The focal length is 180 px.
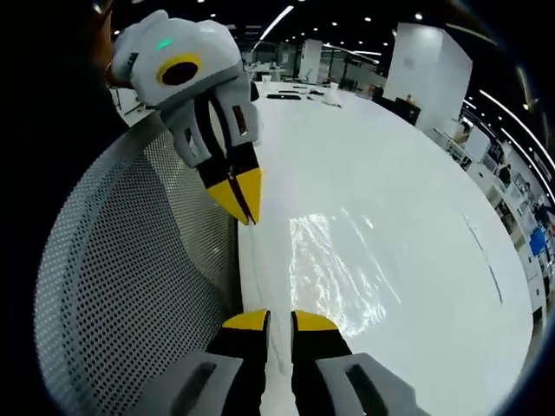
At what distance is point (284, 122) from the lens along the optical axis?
1.657ft

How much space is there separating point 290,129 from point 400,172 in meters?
0.33

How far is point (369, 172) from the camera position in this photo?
1.189ft

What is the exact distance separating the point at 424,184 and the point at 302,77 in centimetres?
557.6

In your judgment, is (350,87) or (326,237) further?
(350,87)

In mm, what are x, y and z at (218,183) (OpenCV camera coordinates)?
(-50, -31, 144)

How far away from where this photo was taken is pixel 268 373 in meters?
0.13

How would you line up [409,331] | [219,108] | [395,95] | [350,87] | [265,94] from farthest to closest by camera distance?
[350,87], [395,95], [265,94], [409,331], [219,108]

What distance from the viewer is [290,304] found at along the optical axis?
179 mm

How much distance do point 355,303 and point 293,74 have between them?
582.2 centimetres

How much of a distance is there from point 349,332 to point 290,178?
257 mm

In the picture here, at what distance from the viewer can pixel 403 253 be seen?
0.756ft

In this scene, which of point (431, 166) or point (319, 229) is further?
point (431, 166)

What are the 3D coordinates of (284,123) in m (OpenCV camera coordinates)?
(0.017, -0.297, 0.501)

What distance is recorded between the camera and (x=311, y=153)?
0.38 m

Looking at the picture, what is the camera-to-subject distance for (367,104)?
3.533 feet

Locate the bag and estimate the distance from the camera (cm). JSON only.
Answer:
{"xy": [338, 269], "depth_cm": 21.0}

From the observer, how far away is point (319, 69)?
3.91m
